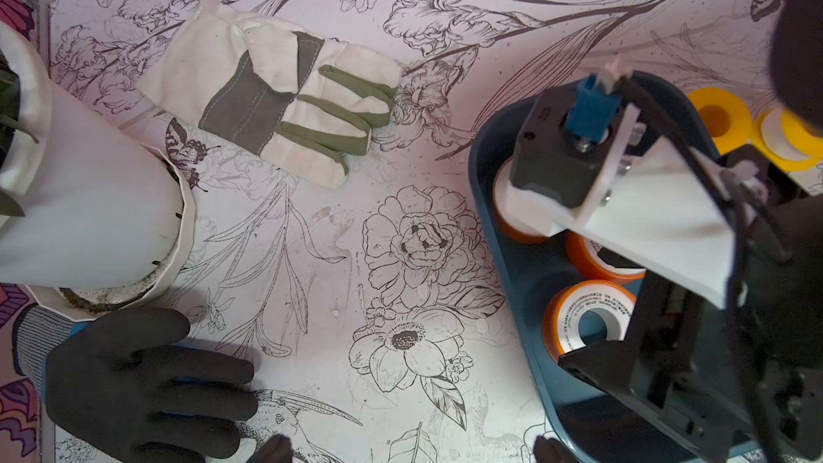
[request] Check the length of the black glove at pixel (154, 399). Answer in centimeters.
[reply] 16 centimetres
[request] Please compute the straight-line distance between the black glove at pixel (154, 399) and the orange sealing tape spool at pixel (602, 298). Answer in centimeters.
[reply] 36 centimetres
